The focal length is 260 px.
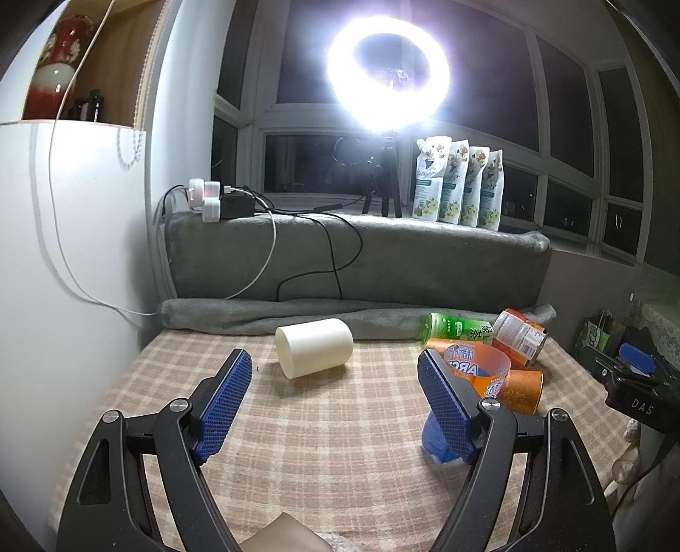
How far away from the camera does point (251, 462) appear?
217mm

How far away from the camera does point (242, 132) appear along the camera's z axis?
0.988m

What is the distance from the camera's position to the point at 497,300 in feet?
1.641

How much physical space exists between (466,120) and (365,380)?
4.433ft

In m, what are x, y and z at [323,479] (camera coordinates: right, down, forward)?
(-0.012, 0.196, 0.208)

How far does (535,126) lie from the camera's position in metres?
1.021

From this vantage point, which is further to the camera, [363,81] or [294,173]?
[294,173]

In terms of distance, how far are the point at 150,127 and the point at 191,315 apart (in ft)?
1.299

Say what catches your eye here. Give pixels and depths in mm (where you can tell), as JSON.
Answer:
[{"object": "checked cloth", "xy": [319, 425], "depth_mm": 280}, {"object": "grey blanket roll", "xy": [298, 319]}, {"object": "ring light", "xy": [389, 74]}, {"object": "cream cup", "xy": [313, 347], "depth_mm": 338}]

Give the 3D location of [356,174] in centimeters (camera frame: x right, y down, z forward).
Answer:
(10.1, -51.8, 118.4)

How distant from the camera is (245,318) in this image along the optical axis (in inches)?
17.50

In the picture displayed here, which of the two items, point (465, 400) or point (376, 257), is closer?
point (465, 400)

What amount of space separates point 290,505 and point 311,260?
0.379 m

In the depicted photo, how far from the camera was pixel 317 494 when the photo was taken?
0.190 meters

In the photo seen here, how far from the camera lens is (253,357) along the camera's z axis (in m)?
0.391

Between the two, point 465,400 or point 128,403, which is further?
point 128,403

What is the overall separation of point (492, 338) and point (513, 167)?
1.287 meters

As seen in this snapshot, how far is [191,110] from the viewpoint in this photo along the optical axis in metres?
0.492
